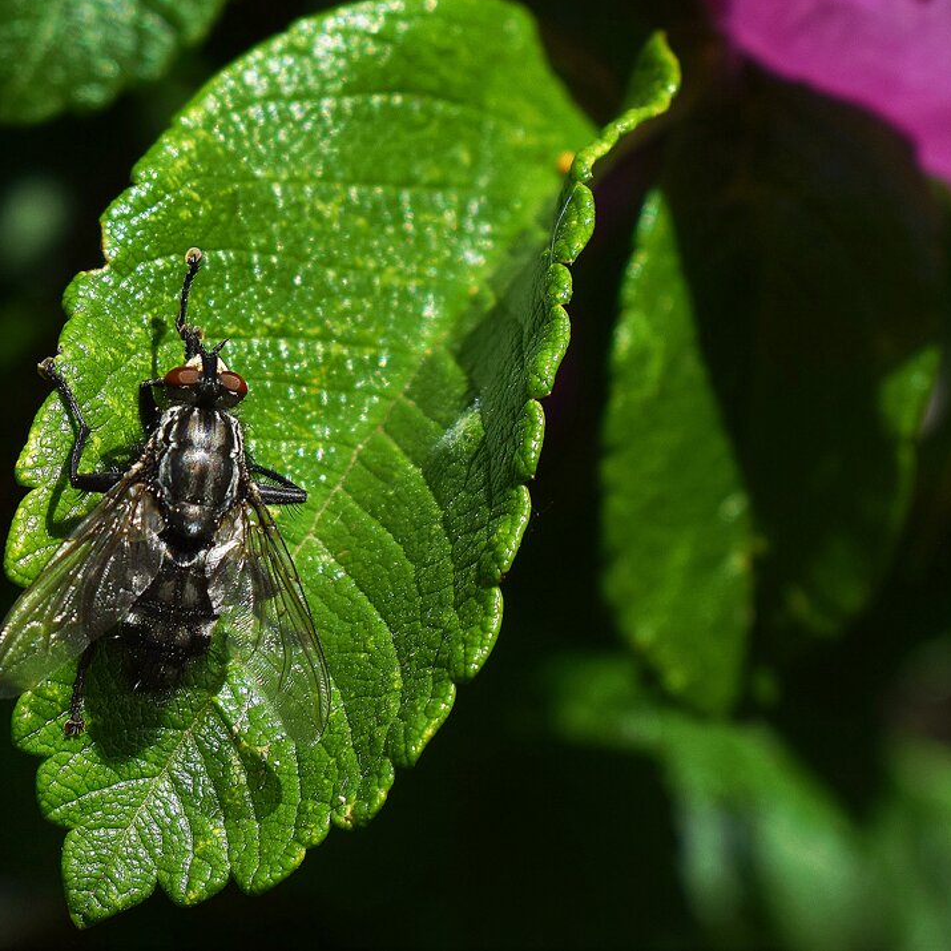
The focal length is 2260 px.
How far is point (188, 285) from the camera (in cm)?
7.2
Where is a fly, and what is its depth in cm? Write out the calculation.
Position in the image: (172, 556)
Edges: (162, 690), (196, 249)
Size in pixels = sqrt((196 - 162)^2 + (690 - 249)^2) = 442 px
Real size ≈ 1.5 cm
Depth = focal length * real size / size in pixels = 2260 * 1.5 / 442 = 7.7 cm
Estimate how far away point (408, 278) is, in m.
0.075
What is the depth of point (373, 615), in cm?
7.3
